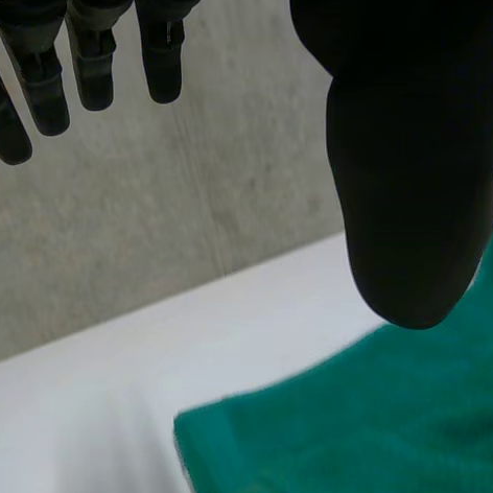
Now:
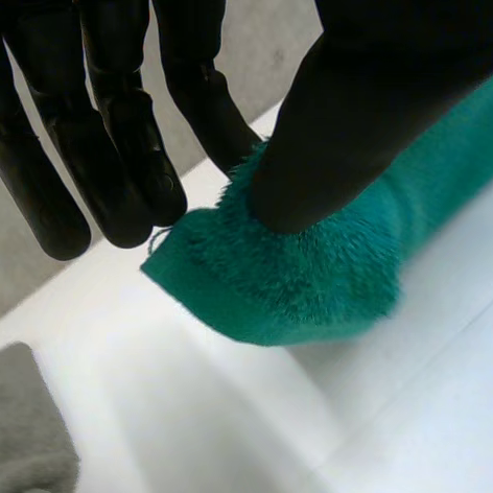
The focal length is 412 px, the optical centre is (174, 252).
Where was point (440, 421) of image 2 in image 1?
out of view
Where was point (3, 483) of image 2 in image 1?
out of view
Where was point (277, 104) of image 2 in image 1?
[303, 248]
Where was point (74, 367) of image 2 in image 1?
[1, 457]
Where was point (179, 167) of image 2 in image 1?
[190, 280]
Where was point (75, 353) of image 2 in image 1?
[10, 441]
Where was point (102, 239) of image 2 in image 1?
[93, 327]
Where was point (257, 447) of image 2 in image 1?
out of view
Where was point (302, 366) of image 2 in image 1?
out of view
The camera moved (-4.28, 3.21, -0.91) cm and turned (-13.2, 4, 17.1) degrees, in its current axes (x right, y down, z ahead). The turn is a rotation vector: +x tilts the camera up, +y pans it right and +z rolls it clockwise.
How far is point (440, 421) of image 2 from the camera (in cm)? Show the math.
Match in image 1: out of view, so can't triangulate
Depth by eye ~ 24.6 cm
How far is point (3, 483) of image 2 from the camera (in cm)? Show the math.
Match in image 1: out of view, so can't triangulate
Depth by eye ~ 32.1 cm
